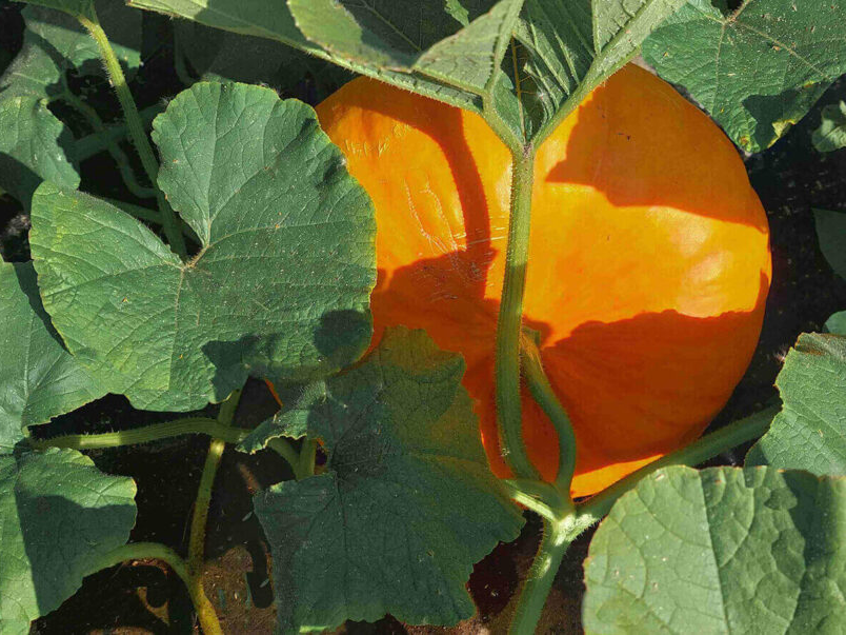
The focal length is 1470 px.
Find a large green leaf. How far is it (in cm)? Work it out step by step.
Location: (241, 263)
Edge pixels: (66, 337), (354, 182)
Size in pixels = √((354 − 66)² + (337 − 182)²) = 327 px
Real size ≈ 19.9 cm
Depth = focal length × real size / size in pixels = 1470 × 19.9 / 327 = 89.5 cm
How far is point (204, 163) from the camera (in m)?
0.918
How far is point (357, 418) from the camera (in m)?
0.886
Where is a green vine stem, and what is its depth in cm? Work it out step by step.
Location: (515, 319)
Edge pixels: (511, 468), (527, 147)
Size in pixels = √((527 − 511)² + (468 − 147)²) = 321 px
Real size ≈ 20.2 cm
Depth = focal length × real size / size in pixels = 1470 × 20.2 / 321 = 92.5 cm
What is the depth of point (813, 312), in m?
1.193
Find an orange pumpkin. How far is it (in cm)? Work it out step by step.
Location: (588, 266)
Edge pixels: (320, 104), (747, 363)
Size in pixels = √((747 − 320)² + (363 − 104)²) = 499 px
Real size ≈ 32.8 cm
Depth = focal length × real size / size in pixels = 1470 × 32.8 / 499 = 96.6 cm
